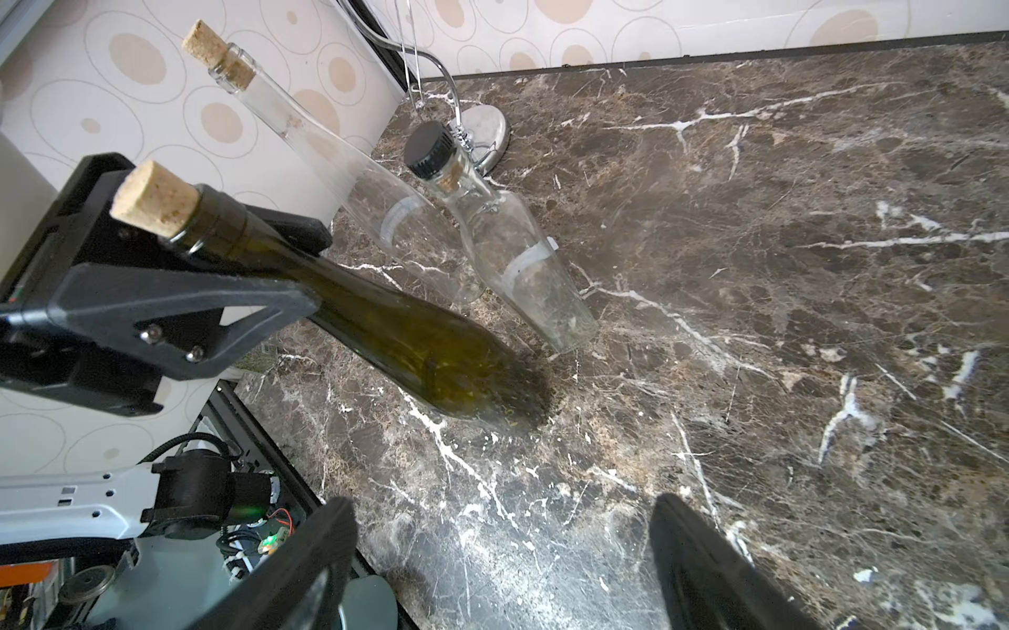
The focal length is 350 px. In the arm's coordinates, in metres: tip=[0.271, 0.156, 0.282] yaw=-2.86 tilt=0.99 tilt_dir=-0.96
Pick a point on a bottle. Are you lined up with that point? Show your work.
Bottle: at (520, 268)
Going straight down, the gripper lands at: (642, 503)
Gap right in the image ≈ -0.038 m
Gap up in the image ≈ 0.142 m
Image right, in the arm's axes = (cos(yaw), sin(yaw)) = (cos(-2.86), sin(-2.86)) = (-0.961, -0.278)
Image up, in the arm's axes = (-sin(yaw), cos(yaw)) = (0.278, -0.961)
Move = gap right × image right + gap up × image up = -0.038 × (-0.961, -0.278) + 0.142 × (0.278, -0.961) = (0.076, -0.126) m
Target = tip + move = (0.271, 0.156) + (0.076, -0.126) = (0.347, 0.030) m
Length of the move = √(0.076² + (-0.126)²) = 0.147 m
Lined up (within 0.02 m)? 0.147 ≥ 0.02, so no
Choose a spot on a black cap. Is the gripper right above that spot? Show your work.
Black cap: at (429, 149)
Going straight down, the gripper lands at: (642, 503)
Gap right in the image ≈ -0.044 m
Gap up in the image ≈ 0.153 m
Image right, in the arm's axes = (cos(yaw), sin(yaw)) = (cos(-2.86), sin(-2.86)) = (-0.961, -0.278)
Image up, in the arm's axes = (-sin(yaw), cos(yaw)) = (0.278, -0.961)
Move = gap right × image right + gap up × image up = -0.044 × (-0.961, -0.278) + 0.153 × (0.278, -0.961) = (0.085, -0.135) m
Target = tip + move = (0.271, 0.156) + (0.085, -0.135) = (0.356, 0.021) m
Length of the move = √(0.085² + (-0.135)²) = 0.160 m
Lined up (within 0.02 m)? 0.160 ≥ 0.02, so no
